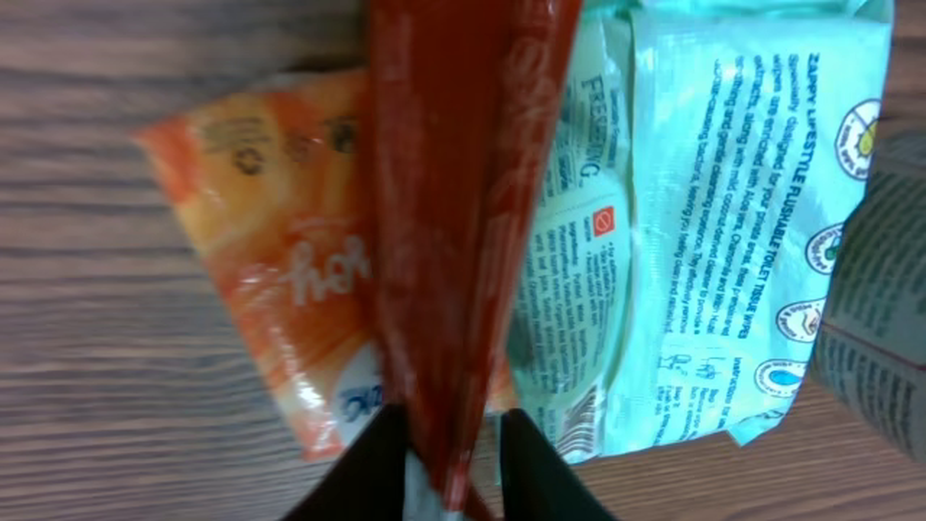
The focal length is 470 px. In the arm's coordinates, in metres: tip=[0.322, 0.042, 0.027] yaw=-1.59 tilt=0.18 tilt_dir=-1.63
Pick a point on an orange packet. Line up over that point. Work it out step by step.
Orange packet: pixel (262, 180)
Going straight down, the gripper lands at: (437, 339)
Error right in the image ≈ -0.031 m
Error up in the image ≈ 0.050 m
Image right, in the arm's axes = (cos(yaw), sin(yaw)) = (cos(-1.59), sin(-1.59)) = (-0.019, -1.000)
Image up, in the arm's axes = (-sin(yaw), cos(yaw)) = (1.000, -0.019)
Move = error right × image right + error up × image up = -0.031 × (-0.019, -1.000) + 0.050 × (1.000, -0.019) = (0.051, 0.030) m
Goal = tip + move = (0.322, 0.042) + (0.051, 0.030) = (0.373, 0.072) m
Distance to move = √(0.051² + 0.030²) = 0.059 m
Already lined up (within 0.02 m)? 0.059 ≥ 0.02, so no
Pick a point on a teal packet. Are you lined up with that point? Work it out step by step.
Teal packet: pixel (747, 80)
Going straight down, the gripper lands at: (437, 339)
Error right in the image ≈ 0.052 m
Error up in the image ≈ 0.066 m
Image right, in the arm's axes = (cos(yaw), sin(yaw)) = (cos(-1.59), sin(-1.59)) = (-0.019, -1.000)
Image up, in the arm's axes = (-sin(yaw), cos(yaw)) = (1.000, -0.019)
Move = error right × image right + error up × image up = 0.052 × (-0.019, -1.000) + 0.066 × (1.000, -0.019) = (0.065, -0.053) m
Goal = tip + move = (0.322, 0.042) + (0.065, -0.053) = (0.387, -0.011) m
Distance to move = √(0.065² + (-0.053)²) = 0.084 m
Lined up (within 0.02 m)? 0.084 ≥ 0.02, so no
